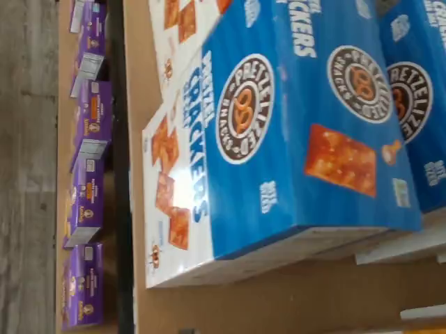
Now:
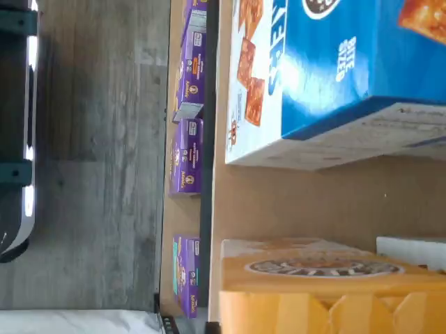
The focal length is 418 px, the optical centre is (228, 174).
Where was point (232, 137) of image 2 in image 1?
[154, 261]
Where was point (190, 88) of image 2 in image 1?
[85, 213]
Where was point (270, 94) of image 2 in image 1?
[197, 222]
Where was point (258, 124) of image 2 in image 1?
[185, 248]
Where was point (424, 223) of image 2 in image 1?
[328, 319]
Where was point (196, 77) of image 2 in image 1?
[90, 201]
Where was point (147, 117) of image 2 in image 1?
[33, 246]
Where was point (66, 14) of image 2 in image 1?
out of view
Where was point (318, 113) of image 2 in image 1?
[249, 237]
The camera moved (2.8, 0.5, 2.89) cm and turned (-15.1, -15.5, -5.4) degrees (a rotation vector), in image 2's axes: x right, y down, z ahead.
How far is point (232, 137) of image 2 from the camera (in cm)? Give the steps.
Same point in image 1: (154, 261)
Lens distortion: small
Without the rotation = (154, 261) rotated by (15.1, 15.5, 5.4) degrees = (266, 147)
Shift in x = 266 − 232 = 34 px
Pixels from centre = 266 − 228 = 38 px
Depth = (focal length × move right − pixels from centre × move ahead) / shift = (418 × 2.8 − 38 × 2.89) / 34 = (1170.4 − 109.82) / 34 = 1060.58 / 34 = 31.2 cm
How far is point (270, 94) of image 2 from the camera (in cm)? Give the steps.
Same point in image 1: (197, 222)
Lens distortion: small
Without the rotation = (197, 222) rotated by (15.1, 15.5, 5.4) degrees = (313, 113)
Shift in x = 313 − 270 = 43 px
Pixels from centre = 313 − 228 = 85 px
Depth = (focal length × move right − pixels from centre × move ahead) / shift = (418 × 2.8 − 85 × 2.89) / 43 = (1170.4 − 245.65) / 43 = 924.75 / 43 = 21.5 cm
